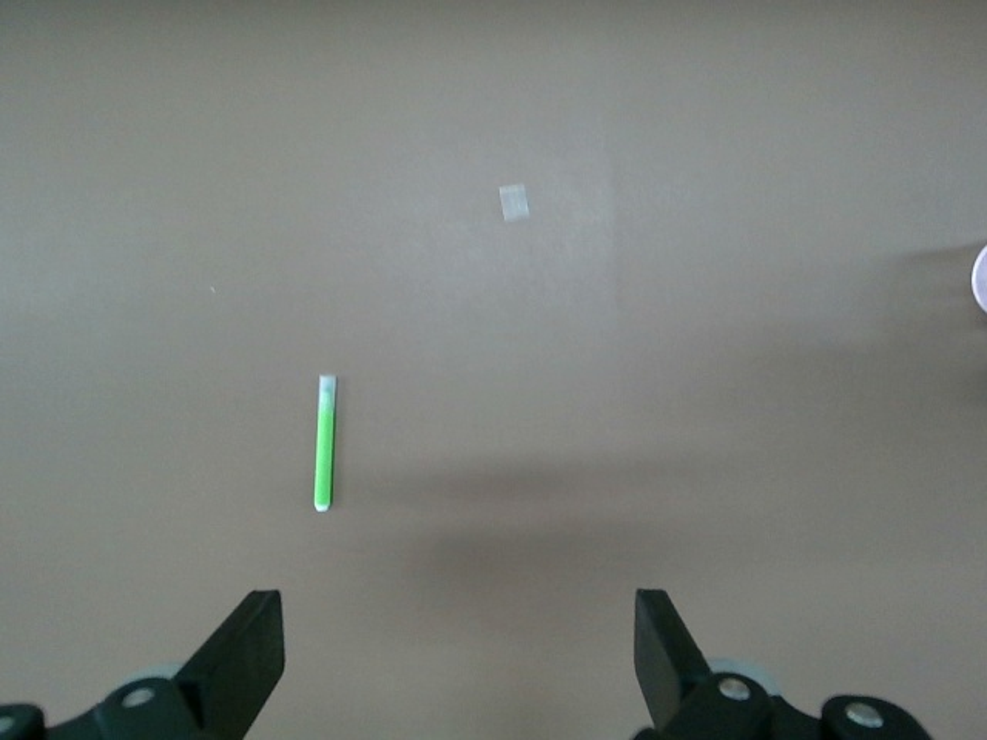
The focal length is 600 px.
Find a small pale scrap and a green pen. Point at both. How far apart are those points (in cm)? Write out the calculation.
Small pale scrap: at (512, 193), depth ~ 55.8 cm
Green pen: at (327, 381), depth ~ 58.0 cm
Difference in the image plane ~ 25.1 cm
Depth difference = 58.0 - 55.8 = 2.2 cm
Distance = sqrt(difference in the image plane**2 + depth difference**2) = sqrt(25.1**2 + 2.2**2) = 25.2 cm
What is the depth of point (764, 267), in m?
0.552
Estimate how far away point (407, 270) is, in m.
0.569
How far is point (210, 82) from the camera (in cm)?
56.3
